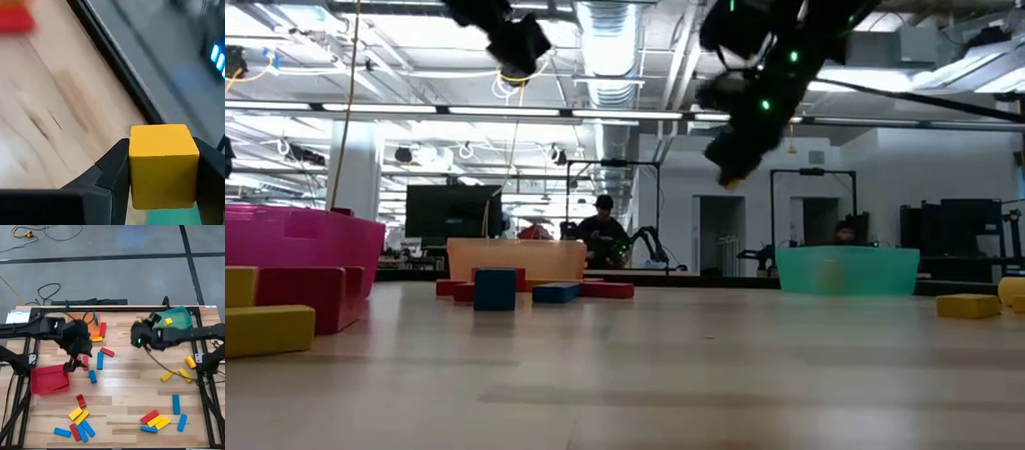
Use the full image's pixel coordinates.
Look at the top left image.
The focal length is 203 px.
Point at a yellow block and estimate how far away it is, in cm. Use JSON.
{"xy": [163, 164], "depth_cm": 8.1}
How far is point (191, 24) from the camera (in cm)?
276.3
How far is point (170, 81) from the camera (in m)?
2.011
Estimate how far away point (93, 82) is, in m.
0.304
